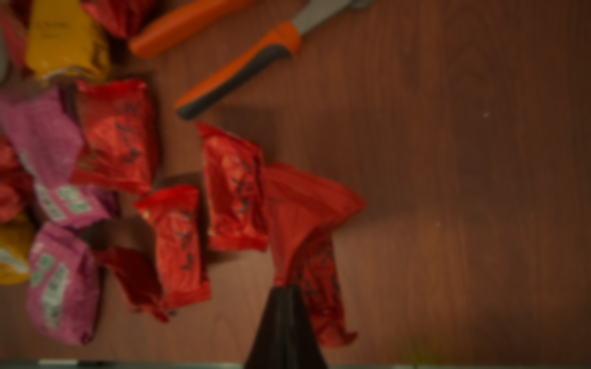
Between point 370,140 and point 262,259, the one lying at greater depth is point 262,259.
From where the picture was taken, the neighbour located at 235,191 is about 16.7 cm away.
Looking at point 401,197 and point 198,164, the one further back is point 198,164.
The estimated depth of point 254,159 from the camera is 14.6 cm.
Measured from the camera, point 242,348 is 19.7 cm away.
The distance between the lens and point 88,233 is 21.7 cm.
